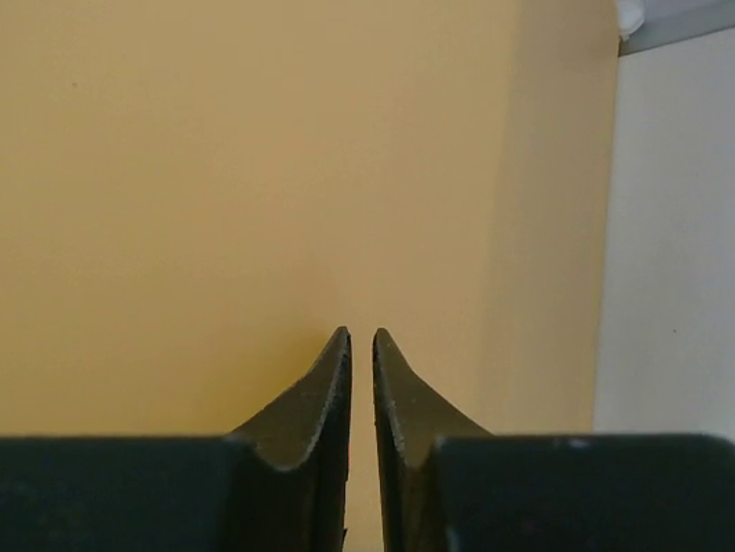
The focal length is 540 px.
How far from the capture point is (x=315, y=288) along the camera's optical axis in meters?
0.16

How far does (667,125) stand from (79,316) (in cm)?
37.5

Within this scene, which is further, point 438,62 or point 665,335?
point 665,335

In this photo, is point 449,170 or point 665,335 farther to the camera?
point 665,335

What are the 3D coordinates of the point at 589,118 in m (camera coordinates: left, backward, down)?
(-0.141, -0.341, -0.101)

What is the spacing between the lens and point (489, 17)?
24.2 centimetres

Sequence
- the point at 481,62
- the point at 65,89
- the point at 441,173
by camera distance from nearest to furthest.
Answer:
the point at 65,89 → the point at 441,173 → the point at 481,62

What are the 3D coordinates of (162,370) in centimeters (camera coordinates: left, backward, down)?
(4.6, -12.0, 2.1)

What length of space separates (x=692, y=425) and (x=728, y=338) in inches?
2.07

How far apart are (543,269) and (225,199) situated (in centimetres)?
20.2

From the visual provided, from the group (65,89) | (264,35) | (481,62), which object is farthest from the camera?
(481,62)

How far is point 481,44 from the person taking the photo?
236 mm

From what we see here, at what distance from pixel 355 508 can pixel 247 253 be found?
0.08 m

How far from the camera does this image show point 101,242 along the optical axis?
0.11m

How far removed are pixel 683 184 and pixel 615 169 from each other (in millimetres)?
45

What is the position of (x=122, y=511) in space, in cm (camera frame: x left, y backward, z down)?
(1.5, -3.2, 1.4)

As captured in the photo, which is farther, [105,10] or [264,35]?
[264,35]

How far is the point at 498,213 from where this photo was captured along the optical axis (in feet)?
0.81

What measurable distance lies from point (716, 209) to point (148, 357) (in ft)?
1.10

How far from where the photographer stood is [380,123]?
18.1cm

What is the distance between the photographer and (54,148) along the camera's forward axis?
104 millimetres

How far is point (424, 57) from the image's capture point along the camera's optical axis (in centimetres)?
20.2

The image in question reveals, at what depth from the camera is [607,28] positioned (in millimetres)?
367
